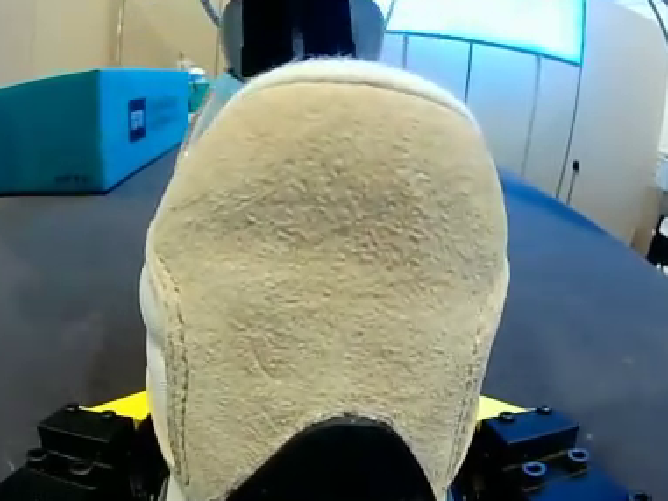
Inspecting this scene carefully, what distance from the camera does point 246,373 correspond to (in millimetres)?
63

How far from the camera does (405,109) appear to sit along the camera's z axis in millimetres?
62

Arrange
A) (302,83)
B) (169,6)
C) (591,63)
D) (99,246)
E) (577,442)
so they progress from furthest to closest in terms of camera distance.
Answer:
(169,6) → (591,63) → (99,246) → (577,442) → (302,83)

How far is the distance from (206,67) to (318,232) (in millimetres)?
2611

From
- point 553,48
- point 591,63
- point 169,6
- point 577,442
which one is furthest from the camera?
point 169,6

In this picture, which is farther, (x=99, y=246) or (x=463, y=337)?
(x=99, y=246)

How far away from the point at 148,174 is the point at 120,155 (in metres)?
0.058

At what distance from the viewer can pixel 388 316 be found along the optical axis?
6.5cm

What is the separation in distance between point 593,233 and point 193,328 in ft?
1.647

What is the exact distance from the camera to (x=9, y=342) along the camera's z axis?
0.136 metres

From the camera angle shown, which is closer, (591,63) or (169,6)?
(591,63)

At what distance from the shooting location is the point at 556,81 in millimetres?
1911

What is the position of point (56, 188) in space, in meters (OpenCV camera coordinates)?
(-0.320, -0.073, 0.339)

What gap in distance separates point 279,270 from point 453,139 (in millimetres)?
40

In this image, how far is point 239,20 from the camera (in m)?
0.134

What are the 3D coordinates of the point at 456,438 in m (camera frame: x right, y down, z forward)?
(0.027, 0.041, 0.071)

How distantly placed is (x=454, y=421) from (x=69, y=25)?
290.2 cm

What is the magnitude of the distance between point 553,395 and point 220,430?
16.7 cm

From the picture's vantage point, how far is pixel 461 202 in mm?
66

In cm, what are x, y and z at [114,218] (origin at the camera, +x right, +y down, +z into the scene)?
(-20.0, -3.0, 29.6)

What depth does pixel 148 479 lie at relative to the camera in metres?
0.075

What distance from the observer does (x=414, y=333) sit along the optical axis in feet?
0.217

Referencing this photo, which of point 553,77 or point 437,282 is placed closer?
point 437,282
